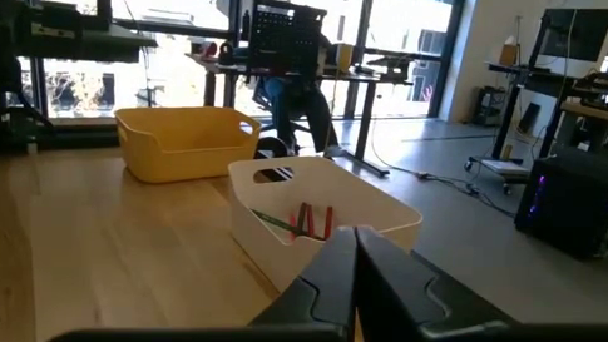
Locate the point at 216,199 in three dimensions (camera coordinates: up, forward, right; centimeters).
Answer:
(-3.9, 55.2, -11.7)

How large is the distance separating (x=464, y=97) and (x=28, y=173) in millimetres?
5631

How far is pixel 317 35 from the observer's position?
2.56m

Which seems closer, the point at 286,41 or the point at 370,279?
the point at 370,279

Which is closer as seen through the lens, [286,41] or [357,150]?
[286,41]

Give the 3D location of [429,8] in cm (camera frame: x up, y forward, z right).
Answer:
(200.1, 491.8, 154.3)

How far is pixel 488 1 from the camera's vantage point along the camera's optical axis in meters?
5.04

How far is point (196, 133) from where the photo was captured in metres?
0.70

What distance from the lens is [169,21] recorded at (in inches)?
132.68

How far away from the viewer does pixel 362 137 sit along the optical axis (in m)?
3.51

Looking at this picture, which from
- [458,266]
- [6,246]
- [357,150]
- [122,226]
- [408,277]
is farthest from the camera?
[357,150]

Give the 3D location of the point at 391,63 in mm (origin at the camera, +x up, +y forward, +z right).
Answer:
(808, 3025, 662)

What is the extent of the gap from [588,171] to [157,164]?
262.1cm

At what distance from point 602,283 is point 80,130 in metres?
2.48

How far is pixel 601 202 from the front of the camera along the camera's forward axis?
222.5 cm

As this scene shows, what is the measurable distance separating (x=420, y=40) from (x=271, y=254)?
5.19 meters

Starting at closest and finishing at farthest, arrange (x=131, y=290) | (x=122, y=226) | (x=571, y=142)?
(x=131, y=290) < (x=122, y=226) < (x=571, y=142)

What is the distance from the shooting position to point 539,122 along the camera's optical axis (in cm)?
494.4

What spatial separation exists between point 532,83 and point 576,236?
130.5 cm

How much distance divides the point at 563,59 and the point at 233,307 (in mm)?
3420

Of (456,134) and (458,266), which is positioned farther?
(456,134)

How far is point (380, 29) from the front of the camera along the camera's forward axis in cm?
468.1

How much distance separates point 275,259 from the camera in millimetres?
377
